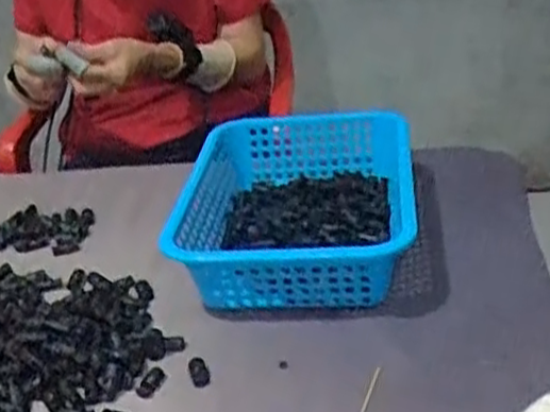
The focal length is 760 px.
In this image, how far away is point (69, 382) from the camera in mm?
615

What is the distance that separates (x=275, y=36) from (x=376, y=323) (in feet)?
2.234

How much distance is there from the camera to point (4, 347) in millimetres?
639

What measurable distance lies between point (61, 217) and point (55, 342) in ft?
0.870

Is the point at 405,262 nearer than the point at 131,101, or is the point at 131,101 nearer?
the point at 405,262

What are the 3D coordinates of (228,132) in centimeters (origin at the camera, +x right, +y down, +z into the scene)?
(-5.4, -8.5, 88.0)

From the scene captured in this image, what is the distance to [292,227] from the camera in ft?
2.502

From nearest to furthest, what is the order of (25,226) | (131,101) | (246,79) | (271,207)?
1. (271,207)
2. (25,226)
3. (131,101)
4. (246,79)

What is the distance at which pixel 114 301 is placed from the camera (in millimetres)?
709

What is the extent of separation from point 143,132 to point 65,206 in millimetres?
281

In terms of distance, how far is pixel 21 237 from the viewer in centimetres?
85.1

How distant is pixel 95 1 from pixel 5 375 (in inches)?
26.03

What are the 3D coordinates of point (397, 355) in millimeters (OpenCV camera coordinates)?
(98, 119, 608)

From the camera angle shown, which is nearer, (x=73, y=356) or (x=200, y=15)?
(x=73, y=356)

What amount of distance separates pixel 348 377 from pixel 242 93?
0.742 m

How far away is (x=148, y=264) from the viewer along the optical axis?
0.762 m

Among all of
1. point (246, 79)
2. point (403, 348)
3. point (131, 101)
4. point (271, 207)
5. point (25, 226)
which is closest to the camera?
point (403, 348)

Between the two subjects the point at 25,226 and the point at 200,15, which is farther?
the point at 200,15

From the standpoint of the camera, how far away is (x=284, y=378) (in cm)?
60.4

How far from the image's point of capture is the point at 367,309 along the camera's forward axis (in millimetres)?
670

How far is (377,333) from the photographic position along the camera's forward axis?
2.103 feet

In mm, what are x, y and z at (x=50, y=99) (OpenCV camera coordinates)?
(-310, -148, 1064)

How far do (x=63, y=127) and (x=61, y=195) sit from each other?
0.290 metres
